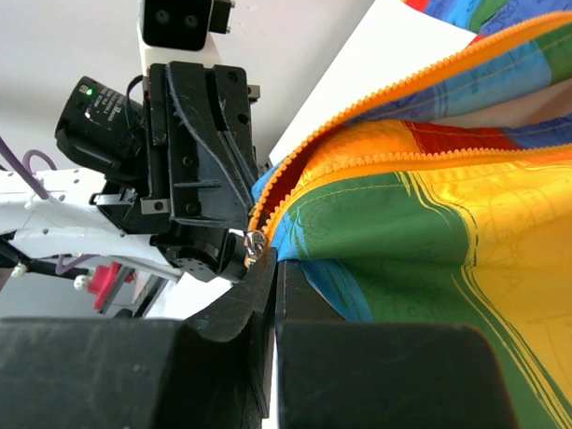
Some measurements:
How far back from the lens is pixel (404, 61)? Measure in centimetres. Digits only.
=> 45.1
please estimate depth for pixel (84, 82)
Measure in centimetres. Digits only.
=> 28.4
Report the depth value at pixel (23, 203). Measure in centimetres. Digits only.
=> 38.8
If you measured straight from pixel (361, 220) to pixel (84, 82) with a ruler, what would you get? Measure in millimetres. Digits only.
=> 256
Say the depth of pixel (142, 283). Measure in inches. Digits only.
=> 43.5
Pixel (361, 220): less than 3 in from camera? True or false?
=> false
